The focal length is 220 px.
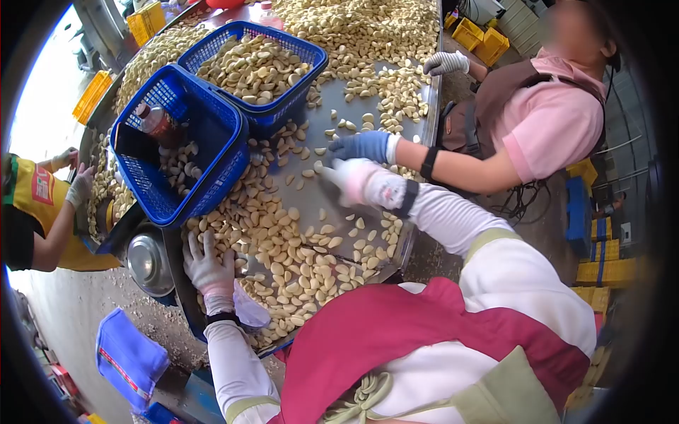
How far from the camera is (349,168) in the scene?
0.404m

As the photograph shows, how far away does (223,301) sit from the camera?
38.1 centimetres

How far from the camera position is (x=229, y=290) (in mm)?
414

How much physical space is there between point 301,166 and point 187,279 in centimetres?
39.2

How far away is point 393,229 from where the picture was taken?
0.514 metres

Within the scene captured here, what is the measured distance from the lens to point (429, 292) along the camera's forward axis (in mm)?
250

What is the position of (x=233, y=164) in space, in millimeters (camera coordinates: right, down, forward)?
(-180, -84, 359)

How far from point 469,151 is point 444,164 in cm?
14.7

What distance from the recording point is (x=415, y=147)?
0.399 metres

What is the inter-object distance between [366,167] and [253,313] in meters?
1.185

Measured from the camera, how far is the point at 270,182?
0.478 metres

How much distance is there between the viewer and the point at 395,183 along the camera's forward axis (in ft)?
1.120

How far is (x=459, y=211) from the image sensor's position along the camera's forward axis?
0.302m

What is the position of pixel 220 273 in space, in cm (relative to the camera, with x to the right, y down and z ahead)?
(-24.5, 14.0, 41.2)

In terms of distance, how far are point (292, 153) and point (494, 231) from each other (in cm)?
45.4

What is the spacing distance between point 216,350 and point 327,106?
63.4 centimetres

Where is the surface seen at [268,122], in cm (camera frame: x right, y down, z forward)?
(-13.4, -18.3, 41.2)

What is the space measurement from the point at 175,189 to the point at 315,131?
1.245ft
